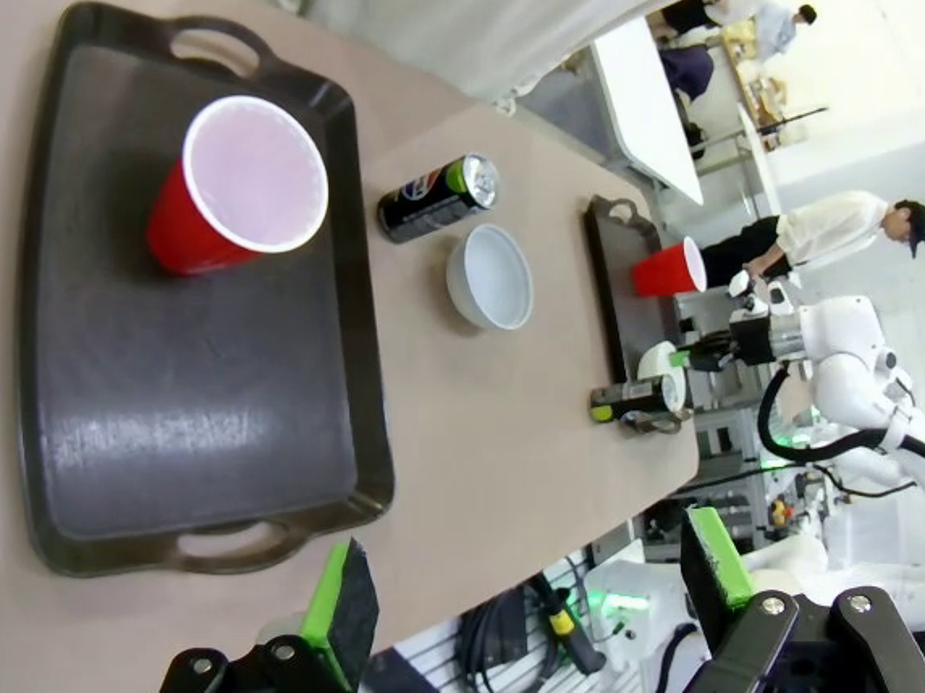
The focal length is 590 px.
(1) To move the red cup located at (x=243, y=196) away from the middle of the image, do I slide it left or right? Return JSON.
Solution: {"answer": "left"}
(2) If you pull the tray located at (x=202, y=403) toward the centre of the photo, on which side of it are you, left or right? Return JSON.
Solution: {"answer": "right"}
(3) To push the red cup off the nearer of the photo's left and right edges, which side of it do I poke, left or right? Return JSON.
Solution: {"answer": "right"}
